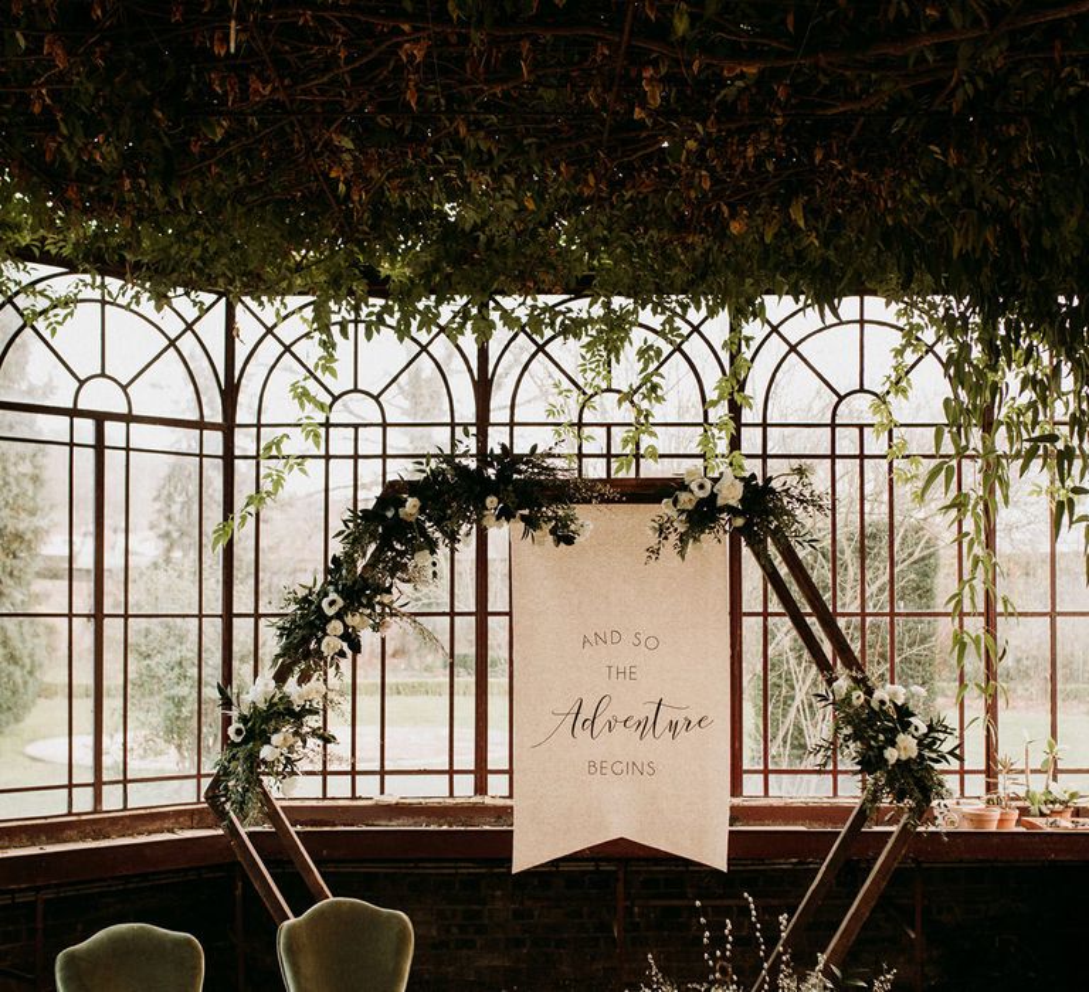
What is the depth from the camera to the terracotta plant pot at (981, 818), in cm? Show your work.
Edge pixels: (961, 816), (1000, 816)
Actual size parallel to the image plane: about 16.8 cm
Apparent size = 1000 - 961 = 39 px
Focal length: about 1200 px
Depth = focal length * actual size / apparent size = 1200 * 16.8 / 39 = 516.9 cm
